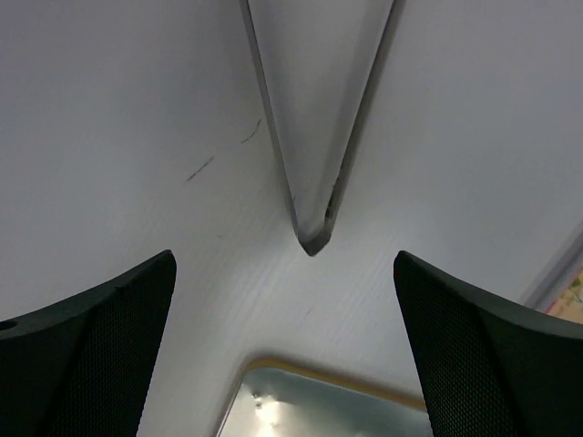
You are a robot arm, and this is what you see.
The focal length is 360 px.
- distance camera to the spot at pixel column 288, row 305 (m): 0.259
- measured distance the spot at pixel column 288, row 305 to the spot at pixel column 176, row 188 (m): 0.113
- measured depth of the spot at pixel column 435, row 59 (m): 0.224
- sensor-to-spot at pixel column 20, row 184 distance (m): 0.230
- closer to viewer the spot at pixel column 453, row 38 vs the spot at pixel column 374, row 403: spot at pixel column 453, row 38
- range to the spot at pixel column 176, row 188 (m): 0.235
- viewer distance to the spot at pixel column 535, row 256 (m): 0.259
